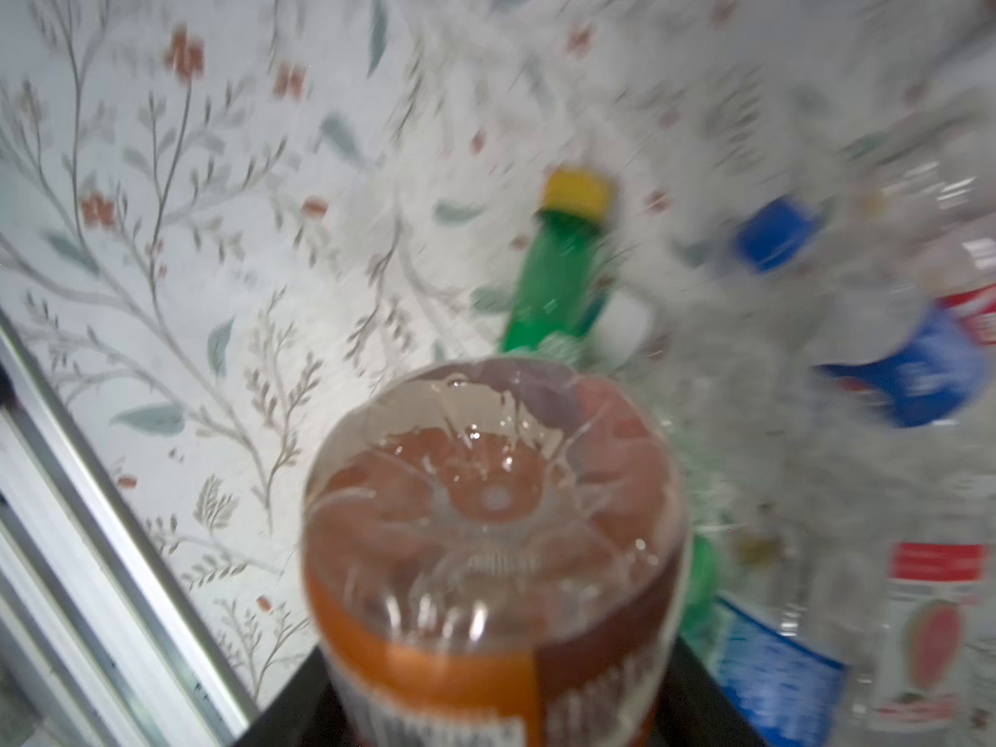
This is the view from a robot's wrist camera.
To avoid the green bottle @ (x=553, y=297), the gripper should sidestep left.
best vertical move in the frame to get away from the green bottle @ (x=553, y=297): down
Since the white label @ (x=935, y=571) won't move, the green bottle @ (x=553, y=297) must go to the right in the image to meet it.
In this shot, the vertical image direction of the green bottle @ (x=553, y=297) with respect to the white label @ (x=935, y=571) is up.
